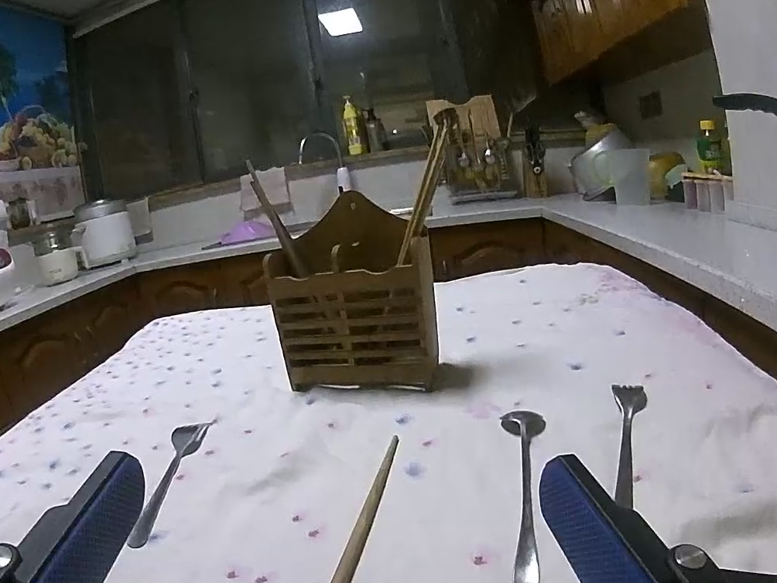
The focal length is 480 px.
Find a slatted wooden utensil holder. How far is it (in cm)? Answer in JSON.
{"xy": [357, 322], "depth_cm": 43.0}
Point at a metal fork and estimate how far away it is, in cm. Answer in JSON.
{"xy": [631, 399], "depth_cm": 32.4}
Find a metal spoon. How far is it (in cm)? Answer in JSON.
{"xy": [524, 423], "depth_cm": 33.1}
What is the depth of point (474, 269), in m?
1.430
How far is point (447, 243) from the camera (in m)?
1.429
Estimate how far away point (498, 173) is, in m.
1.689
